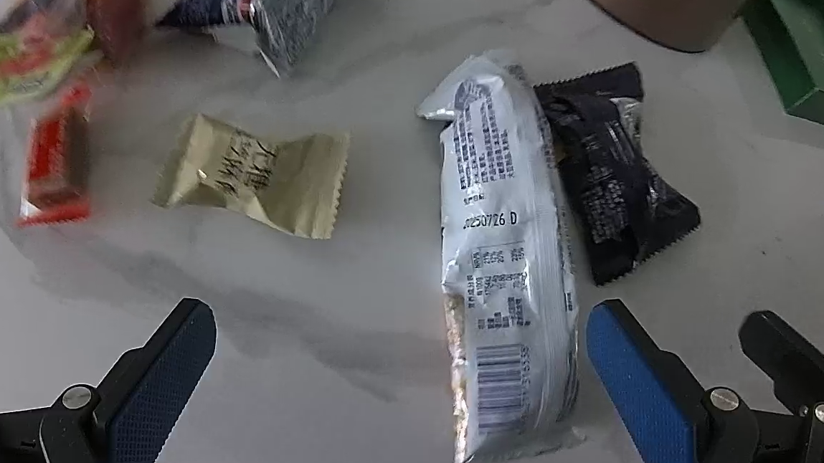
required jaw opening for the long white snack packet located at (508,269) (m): 0.04
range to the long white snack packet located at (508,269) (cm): 14
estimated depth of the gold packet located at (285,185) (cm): 14
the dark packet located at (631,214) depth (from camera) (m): 0.15
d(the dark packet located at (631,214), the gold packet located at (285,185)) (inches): 5
